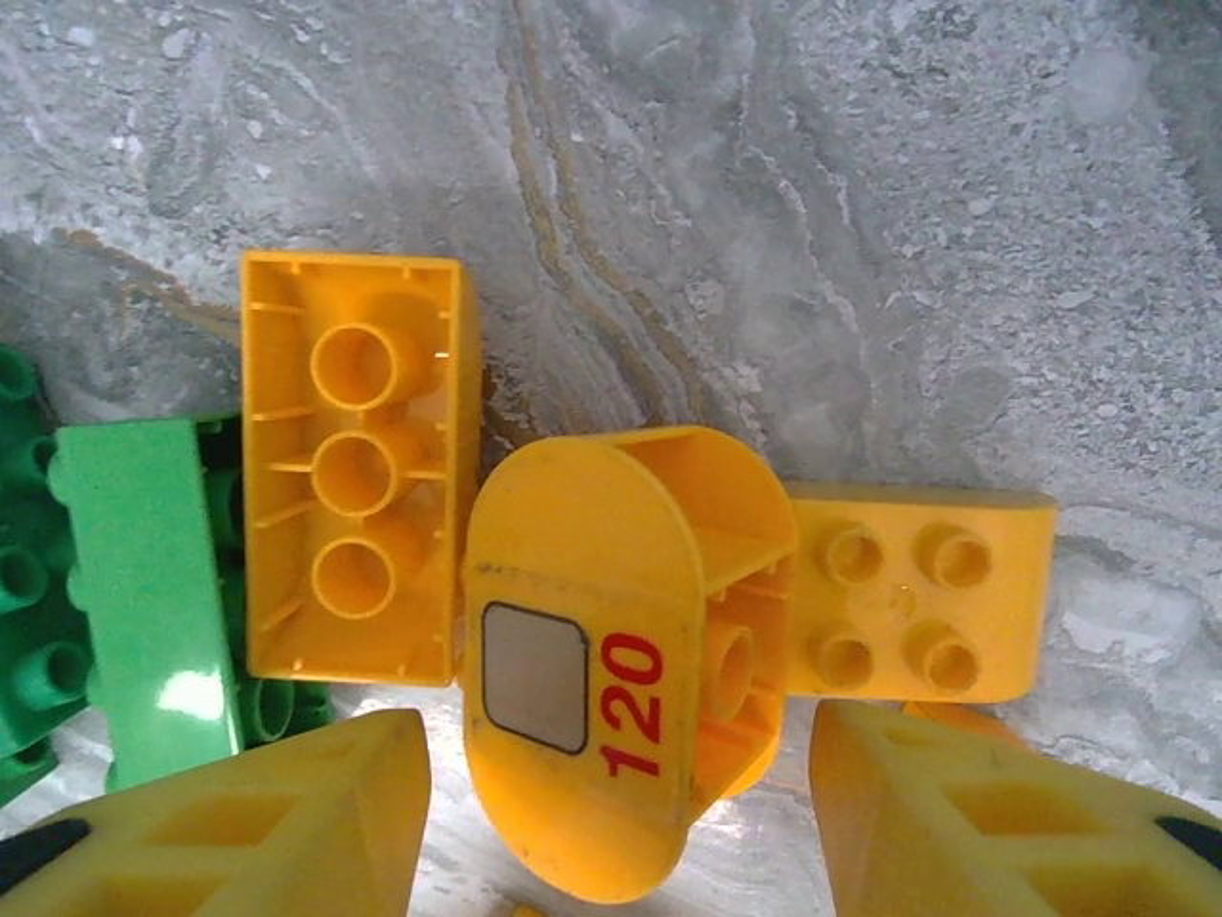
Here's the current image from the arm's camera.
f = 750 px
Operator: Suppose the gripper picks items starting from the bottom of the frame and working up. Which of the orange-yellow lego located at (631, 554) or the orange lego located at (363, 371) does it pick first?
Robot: the orange-yellow lego
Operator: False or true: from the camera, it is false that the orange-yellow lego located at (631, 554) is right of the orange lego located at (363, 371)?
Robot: false
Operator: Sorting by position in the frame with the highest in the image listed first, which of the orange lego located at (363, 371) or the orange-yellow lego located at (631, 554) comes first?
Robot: the orange lego
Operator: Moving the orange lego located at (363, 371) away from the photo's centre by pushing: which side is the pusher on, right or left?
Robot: right
